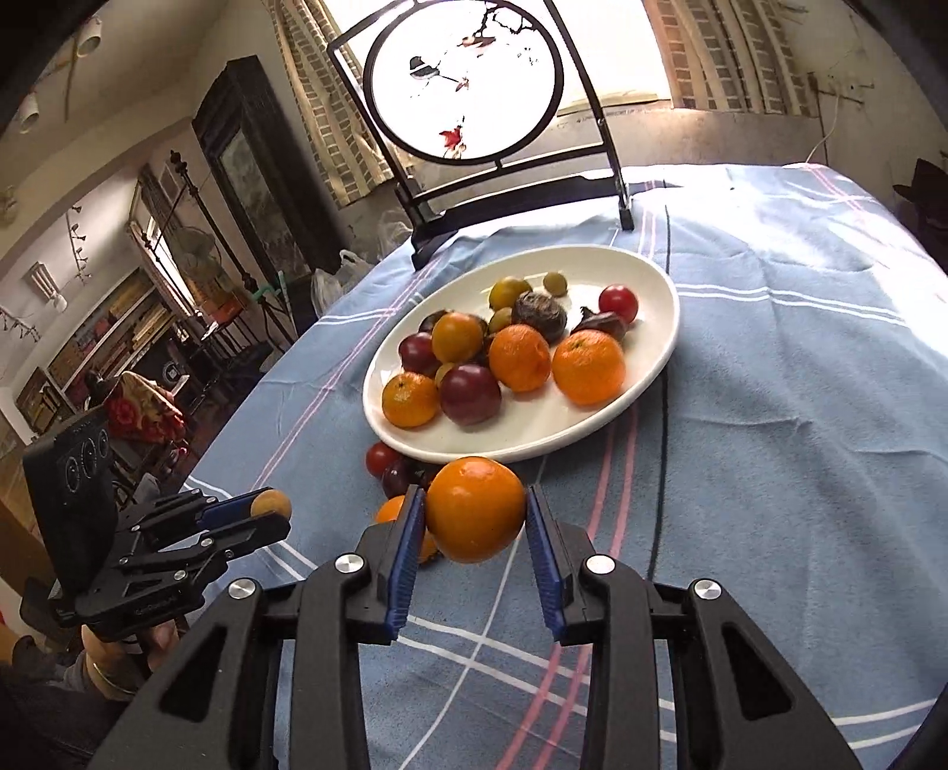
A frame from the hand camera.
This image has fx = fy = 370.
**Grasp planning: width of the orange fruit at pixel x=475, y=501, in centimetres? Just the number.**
3.1

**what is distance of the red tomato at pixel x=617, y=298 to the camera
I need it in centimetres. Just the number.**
24.7

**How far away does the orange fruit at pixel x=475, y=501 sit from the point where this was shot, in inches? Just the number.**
4.1

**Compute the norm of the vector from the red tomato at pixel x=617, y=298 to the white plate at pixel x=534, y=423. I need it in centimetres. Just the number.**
11.3

